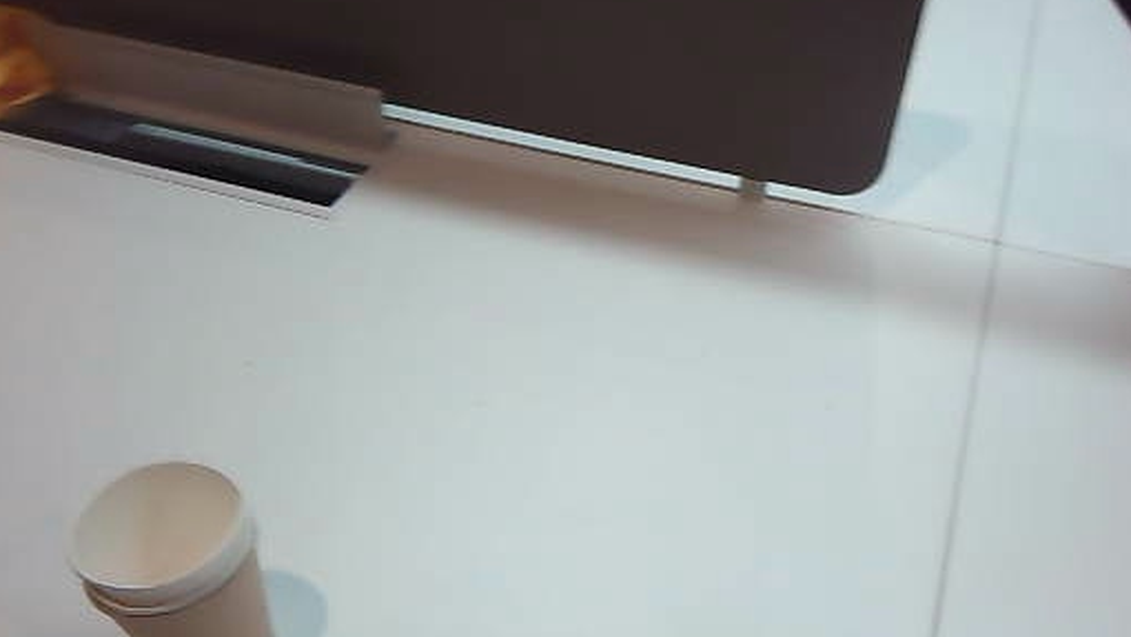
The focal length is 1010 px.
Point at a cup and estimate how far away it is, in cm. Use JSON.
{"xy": [165, 542], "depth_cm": 50.8}
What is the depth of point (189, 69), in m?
0.898
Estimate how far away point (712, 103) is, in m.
0.789
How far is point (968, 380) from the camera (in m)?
0.695
